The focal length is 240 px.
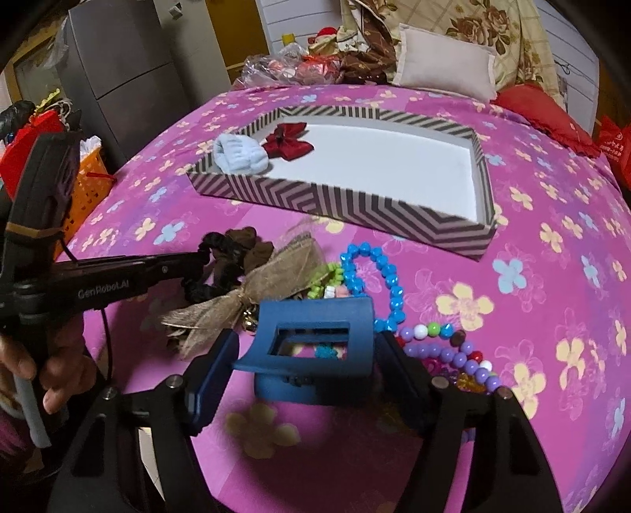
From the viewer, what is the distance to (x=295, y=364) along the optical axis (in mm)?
104

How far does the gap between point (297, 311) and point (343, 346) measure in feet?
0.123

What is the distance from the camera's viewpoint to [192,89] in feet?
4.174

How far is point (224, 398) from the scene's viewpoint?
0.136 metres

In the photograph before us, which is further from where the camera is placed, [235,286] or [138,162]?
[138,162]

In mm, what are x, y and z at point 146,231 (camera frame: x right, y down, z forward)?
(-210, -51, 271)

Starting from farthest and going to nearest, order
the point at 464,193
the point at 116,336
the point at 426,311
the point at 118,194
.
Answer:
the point at 118,194
the point at 464,193
the point at 116,336
the point at 426,311

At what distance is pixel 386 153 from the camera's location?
26.9 cm

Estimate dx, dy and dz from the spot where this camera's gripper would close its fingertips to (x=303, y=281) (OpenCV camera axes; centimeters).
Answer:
(-0.2, -3.0, 2.0)

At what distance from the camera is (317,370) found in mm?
99

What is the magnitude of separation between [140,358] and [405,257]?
23.3cm

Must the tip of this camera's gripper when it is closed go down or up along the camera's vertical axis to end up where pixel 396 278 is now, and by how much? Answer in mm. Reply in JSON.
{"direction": "up", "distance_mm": 31}

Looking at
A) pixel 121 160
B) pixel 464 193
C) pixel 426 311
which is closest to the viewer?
pixel 426 311

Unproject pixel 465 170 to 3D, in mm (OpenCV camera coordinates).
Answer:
(198, -122, 229)

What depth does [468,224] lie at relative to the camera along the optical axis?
13.9 centimetres

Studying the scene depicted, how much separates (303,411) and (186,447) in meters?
0.092

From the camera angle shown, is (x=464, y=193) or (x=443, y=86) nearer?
(x=464, y=193)

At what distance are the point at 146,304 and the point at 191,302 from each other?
6.1 centimetres

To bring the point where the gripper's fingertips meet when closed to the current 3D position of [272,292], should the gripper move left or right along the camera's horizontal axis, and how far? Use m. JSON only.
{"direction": "left", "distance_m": 0.020}

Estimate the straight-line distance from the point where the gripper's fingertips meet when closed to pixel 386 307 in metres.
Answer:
0.061

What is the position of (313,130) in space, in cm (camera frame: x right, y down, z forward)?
(1.5, -22.7, 34.6)

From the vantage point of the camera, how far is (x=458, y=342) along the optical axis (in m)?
0.121

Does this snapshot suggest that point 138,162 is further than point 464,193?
Yes

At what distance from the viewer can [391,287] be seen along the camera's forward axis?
0.156 meters

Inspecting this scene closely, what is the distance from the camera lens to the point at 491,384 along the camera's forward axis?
0.301 feet

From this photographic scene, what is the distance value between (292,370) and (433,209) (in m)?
0.137

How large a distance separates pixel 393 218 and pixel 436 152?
181 millimetres
